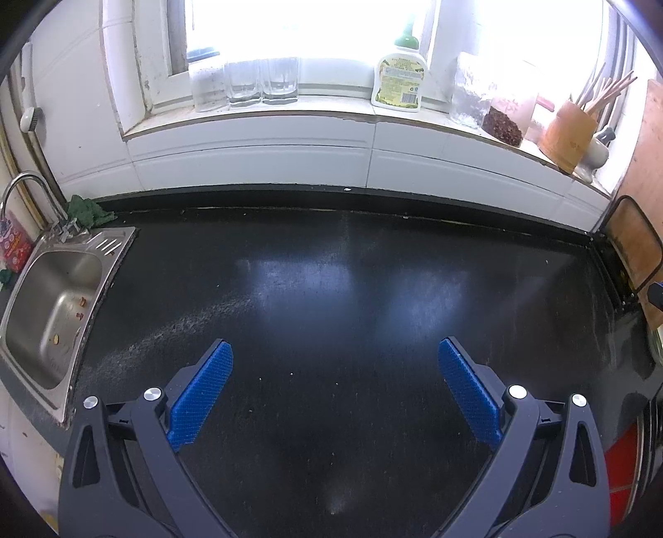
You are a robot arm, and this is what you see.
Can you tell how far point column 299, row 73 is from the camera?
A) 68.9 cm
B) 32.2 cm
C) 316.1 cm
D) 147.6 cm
B

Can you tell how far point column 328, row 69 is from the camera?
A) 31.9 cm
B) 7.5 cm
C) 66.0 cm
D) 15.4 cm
A

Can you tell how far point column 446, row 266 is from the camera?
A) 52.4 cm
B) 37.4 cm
B

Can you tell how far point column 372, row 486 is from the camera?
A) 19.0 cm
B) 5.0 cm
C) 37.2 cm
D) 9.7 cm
A

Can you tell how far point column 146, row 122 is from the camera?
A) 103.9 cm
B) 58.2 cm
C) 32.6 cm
C

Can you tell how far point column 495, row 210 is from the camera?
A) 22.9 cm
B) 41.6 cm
B

